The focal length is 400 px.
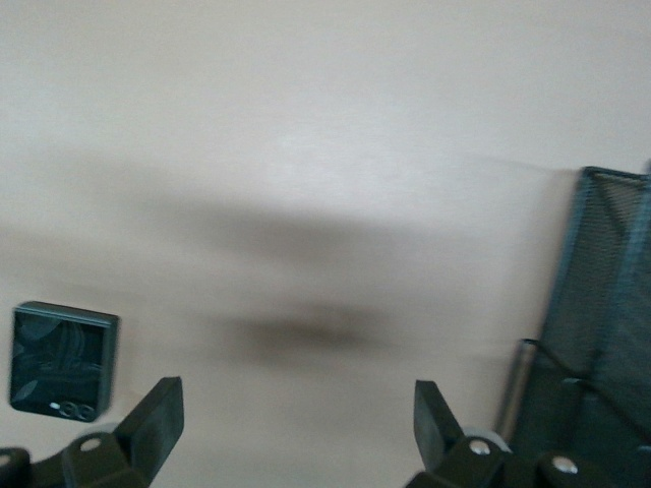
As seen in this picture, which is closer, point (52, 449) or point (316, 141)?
point (316, 141)

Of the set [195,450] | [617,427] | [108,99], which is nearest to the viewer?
[617,427]

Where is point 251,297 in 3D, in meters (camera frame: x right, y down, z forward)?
(-0.058, 0.039, 0.300)

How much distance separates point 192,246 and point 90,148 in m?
0.104

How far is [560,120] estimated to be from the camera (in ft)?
0.923

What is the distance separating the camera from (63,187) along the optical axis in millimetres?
293

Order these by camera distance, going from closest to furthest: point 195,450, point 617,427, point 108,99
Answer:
point 617,427
point 108,99
point 195,450

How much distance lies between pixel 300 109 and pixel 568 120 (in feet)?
0.633

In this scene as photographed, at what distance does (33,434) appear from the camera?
0.320m

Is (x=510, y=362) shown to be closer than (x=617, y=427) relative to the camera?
No

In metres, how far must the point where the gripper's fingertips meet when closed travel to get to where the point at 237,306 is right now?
0.150

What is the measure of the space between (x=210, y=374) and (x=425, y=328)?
17.2cm

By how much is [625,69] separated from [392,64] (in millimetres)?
165

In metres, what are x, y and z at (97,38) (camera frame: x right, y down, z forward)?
(-0.166, -0.149, 0.280)

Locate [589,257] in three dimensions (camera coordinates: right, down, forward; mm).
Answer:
(177, 8, 264)

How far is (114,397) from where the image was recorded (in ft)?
1.027

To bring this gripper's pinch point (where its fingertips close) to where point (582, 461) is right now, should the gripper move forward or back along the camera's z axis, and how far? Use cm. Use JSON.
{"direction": "back", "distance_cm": 6.7}

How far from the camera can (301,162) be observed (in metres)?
0.288

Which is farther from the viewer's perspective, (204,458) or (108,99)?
(204,458)

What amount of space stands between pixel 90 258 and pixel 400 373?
0.836 ft

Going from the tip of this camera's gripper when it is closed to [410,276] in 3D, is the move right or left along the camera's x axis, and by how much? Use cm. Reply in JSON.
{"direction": "right", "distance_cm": 7.3}

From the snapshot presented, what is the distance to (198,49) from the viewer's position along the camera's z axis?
0.918ft

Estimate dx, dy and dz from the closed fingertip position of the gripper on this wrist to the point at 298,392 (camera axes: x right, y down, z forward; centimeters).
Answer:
(-1.2, 5.6, 14.5)

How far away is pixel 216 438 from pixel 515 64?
363mm

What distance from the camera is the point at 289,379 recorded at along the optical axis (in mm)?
308

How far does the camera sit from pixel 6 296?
0.998 ft

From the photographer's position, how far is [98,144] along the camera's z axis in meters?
0.289
